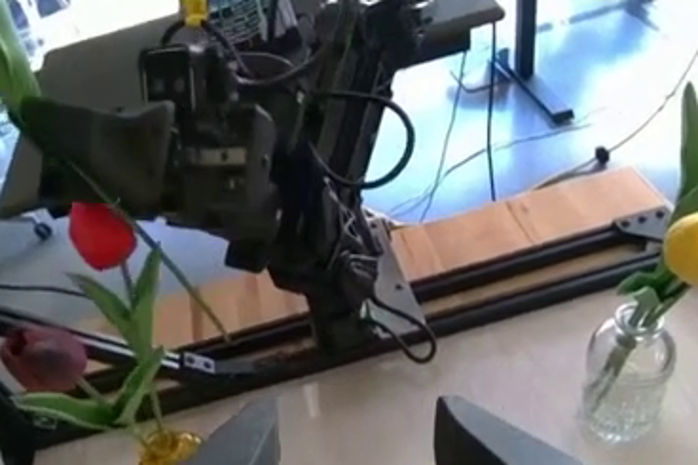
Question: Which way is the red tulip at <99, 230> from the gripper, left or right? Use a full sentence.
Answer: Horizontally, the red tulip at <99, 230> is offset from the gripper to the left.

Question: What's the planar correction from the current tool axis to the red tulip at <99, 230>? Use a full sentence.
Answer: The sideways and vertical offset from the gripper's axis to the red tulip at <99, 230> is 14.3 centimeters to the left and 2.9 centimeters down.

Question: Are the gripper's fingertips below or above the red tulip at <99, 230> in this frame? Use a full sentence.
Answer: The gripper's fingertips appear below the red tulip at <99, 230> in the frame.

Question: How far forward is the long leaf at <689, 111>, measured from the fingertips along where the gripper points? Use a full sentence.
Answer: The fingertips would draw even with the long leaf at <689, 111> after a forward move of 31.5 centimeters.

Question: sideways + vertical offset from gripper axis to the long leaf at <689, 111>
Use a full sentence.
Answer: The alignment correction needed for the long leaf at <689, 111> in the end effector's frame is 23.0 centimeters to the right and 4.2 centimeters up.

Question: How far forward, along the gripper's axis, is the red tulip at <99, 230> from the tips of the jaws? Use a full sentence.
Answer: The remaining forward travel before the fingers are even with the red tulip at <99, 230> is 28.2 centimeters.

